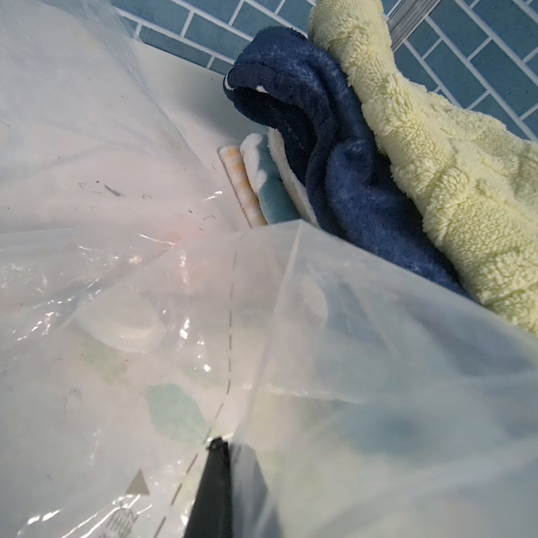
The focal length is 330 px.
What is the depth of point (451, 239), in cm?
20.7
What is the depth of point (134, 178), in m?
0.298
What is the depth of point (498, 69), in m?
0.493
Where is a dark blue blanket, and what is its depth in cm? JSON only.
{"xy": [307, 104], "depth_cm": 26.9}
